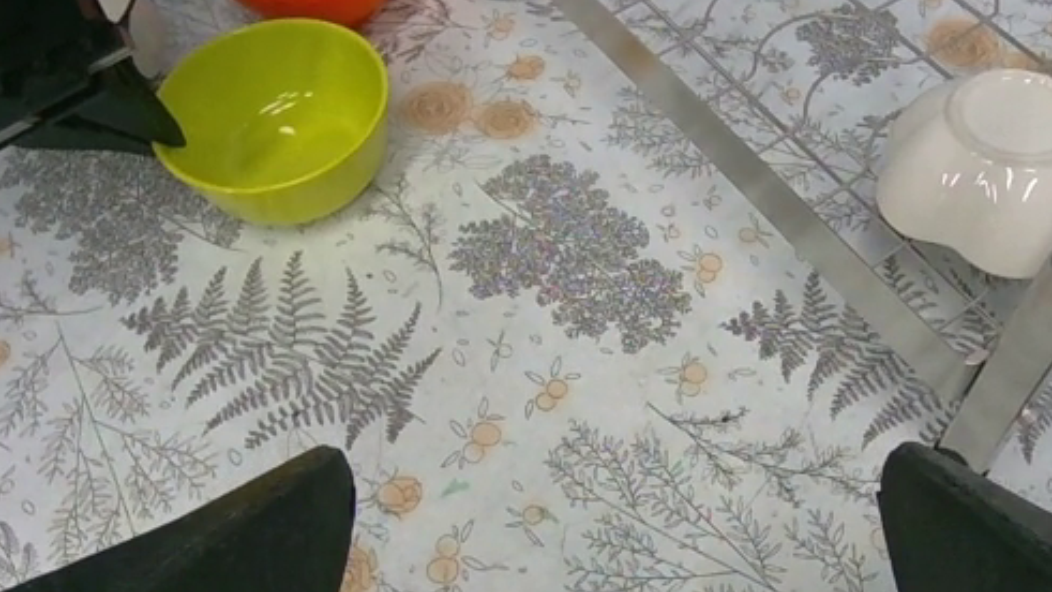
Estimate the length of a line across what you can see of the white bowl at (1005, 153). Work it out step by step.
True size ~ 7.9 cm
Edge pixels: (935, 242), (1051, 77)
Apparent size = sqrt((1051 - 935)**2 + (242 - 77)**2) = 202 px
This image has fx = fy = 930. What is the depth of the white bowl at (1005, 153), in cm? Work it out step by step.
Depth = focal length * true size / apparent size = 930 * 7.9 / 202 = 36.4 cm
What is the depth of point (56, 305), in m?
0.449
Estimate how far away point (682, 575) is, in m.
0.365
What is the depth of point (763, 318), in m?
0.423
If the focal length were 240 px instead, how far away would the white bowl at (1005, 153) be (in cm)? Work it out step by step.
Depth = focal length * true size / apparent size = 240 * 7.9 / 202 = 9.4 cm
